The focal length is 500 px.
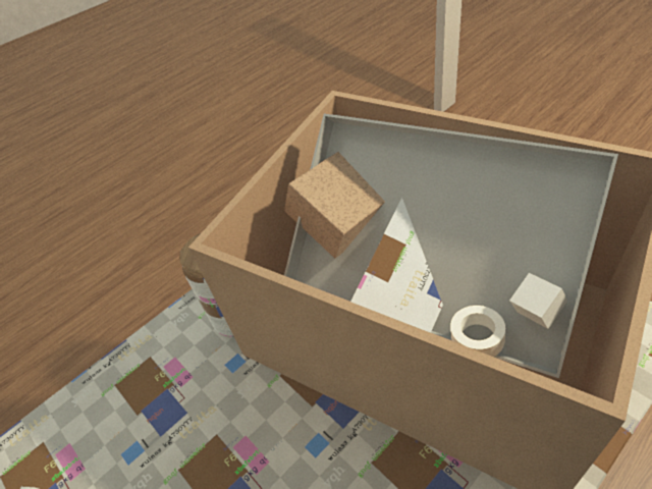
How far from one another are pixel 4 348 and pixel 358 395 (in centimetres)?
136.5

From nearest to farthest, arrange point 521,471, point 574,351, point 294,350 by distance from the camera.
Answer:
point 521,471 → point 294,350 → point 574,351

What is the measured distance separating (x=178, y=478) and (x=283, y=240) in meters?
0.306

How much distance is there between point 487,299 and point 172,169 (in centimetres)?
168.5

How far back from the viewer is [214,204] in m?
1.801

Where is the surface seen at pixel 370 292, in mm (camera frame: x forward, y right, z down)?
(527, 46, 51)

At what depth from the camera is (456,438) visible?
1.675ft

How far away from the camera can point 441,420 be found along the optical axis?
49.8 cm

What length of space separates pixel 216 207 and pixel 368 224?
1.302 meters

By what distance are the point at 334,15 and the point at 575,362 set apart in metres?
2.490

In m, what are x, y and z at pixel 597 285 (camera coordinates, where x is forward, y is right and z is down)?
(0.664, 0.358, 0.054)

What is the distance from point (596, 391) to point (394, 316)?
193mm

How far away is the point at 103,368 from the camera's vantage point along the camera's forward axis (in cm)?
68.9

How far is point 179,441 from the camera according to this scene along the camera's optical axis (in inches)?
23.85

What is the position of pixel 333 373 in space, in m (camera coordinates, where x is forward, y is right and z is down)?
(0.555, 0.008, 0.142)

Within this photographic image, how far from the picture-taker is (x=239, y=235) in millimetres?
568

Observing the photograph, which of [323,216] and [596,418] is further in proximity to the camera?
[323,216]

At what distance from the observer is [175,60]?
8.462 ft

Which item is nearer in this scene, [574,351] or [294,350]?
[294,350]

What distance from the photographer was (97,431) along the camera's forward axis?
62.9cm

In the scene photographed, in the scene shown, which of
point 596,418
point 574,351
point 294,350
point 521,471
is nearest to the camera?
point 596,418

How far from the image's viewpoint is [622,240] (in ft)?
1.951

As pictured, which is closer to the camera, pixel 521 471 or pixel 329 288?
pixel 521 471
